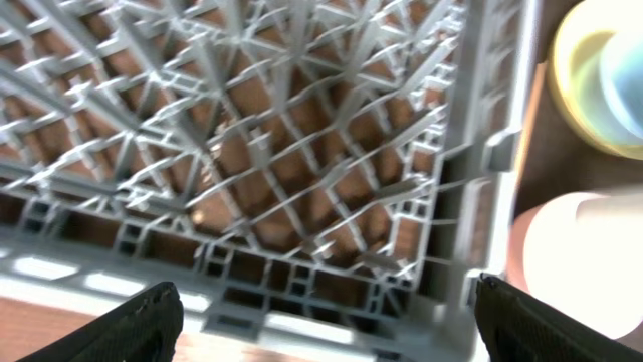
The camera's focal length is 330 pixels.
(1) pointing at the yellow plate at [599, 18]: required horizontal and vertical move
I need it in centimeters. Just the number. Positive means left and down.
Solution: -29, -8
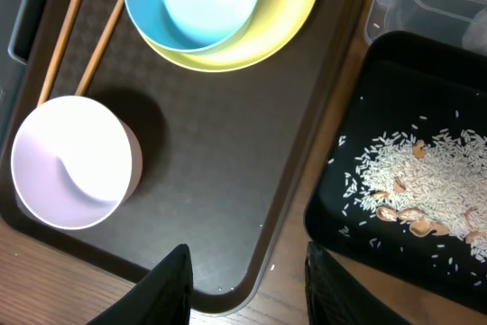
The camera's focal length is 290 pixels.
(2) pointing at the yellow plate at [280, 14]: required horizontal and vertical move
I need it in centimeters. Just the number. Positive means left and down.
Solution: -3, -8
